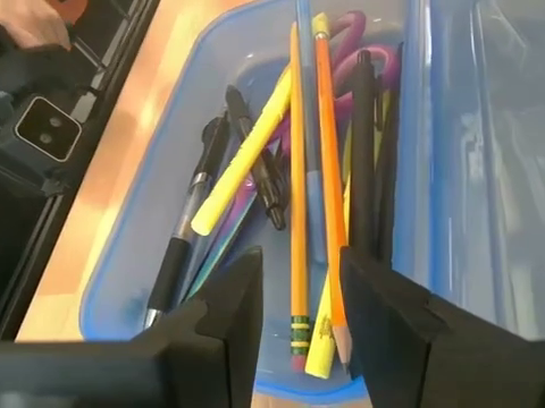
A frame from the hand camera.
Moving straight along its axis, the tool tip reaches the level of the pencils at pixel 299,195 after 5 centimetres.
